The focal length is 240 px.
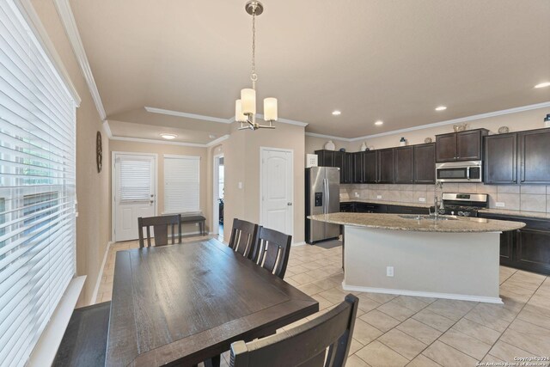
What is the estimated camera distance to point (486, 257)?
2715 millimetres

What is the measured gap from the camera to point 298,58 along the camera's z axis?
244 centimetres

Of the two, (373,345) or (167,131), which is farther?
(167,131)

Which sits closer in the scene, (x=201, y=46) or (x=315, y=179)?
(x=201, y=46)

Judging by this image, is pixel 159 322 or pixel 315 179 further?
pixel 315 179

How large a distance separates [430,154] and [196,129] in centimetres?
468

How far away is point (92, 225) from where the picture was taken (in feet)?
8.98

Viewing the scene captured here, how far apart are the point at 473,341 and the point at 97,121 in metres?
4.73

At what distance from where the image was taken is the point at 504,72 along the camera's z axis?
9.04 feet

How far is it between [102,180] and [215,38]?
3.20 meters

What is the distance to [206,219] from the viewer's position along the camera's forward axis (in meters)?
6.34

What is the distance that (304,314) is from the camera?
1225mm

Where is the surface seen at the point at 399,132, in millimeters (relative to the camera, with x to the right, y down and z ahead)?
(2980, -1217, 5816)

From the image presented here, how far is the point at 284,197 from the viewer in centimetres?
492

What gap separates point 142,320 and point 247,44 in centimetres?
220

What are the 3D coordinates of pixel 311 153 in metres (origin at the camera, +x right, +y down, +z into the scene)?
(0.92, -0.76, 6.09)

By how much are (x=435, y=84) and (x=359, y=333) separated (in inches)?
121

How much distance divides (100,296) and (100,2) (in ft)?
9.93

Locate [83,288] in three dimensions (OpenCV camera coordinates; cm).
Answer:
(-163, 89, 206)

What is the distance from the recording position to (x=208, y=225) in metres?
6.35

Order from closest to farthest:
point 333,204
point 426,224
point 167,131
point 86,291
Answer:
point 86,291
point 426,224
point 167,131
point 333,204

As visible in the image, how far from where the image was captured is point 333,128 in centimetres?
557

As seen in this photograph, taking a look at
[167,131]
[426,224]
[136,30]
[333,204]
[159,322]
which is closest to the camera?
[159,322]
